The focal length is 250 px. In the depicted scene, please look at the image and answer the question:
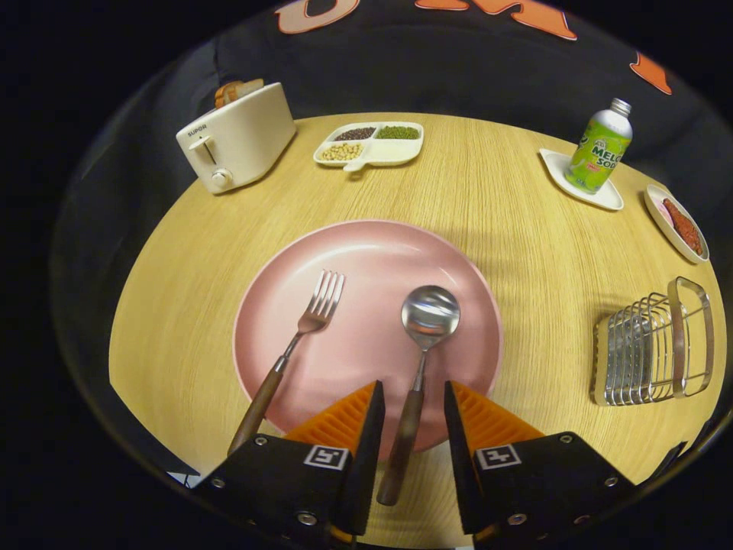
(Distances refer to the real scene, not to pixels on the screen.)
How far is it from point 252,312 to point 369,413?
0.460 feet

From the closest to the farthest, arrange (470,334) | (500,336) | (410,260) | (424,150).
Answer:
1. (500,336)
2. (470,334)
3. (410,260)
4. (424,150)

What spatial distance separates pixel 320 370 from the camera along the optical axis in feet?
0.597

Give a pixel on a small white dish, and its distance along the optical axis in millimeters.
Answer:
[608,200], 224 millimeters

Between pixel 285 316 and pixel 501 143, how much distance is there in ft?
1.441

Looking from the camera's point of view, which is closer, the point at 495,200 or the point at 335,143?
the point at 495,200

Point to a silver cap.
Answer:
(620, 106)

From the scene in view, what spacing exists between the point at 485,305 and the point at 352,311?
10.5cm

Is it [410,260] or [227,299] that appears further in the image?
[227,299]

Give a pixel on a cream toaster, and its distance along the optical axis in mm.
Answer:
(237, 137), 249 mm

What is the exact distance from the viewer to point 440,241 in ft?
0.643

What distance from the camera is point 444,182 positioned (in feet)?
0.916

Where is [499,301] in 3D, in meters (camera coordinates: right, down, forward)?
(0.113, 0.025, 0.190)

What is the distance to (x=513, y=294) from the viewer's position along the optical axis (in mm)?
191

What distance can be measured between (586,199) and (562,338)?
23.5 centimetres

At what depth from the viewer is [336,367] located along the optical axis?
0.181 metres

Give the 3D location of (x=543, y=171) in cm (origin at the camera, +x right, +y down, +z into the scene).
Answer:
(25.4, -18.7, 27.7)

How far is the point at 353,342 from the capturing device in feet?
0.622

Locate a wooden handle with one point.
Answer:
(259, 405)

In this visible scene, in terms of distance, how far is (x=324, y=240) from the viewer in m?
0.224

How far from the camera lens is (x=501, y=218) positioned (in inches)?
9.37

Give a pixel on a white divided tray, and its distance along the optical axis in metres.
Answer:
(371,145), 0.325 metres

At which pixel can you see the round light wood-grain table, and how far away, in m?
(516,229), 0.227 m
